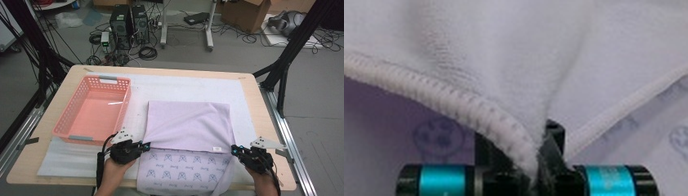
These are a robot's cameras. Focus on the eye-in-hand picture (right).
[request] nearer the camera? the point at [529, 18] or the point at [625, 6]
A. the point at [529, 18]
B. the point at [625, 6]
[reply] A. the point at [529, 18]
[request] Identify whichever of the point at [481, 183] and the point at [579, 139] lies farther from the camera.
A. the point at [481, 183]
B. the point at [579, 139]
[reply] B. the point at [579, 139]
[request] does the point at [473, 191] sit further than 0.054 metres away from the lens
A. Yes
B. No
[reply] A. Yes
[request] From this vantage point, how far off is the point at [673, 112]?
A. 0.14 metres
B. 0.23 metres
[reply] B. 0.23 metres
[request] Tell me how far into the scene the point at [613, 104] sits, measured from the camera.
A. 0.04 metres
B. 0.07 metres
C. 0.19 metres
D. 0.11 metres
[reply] C. 0.19 metres
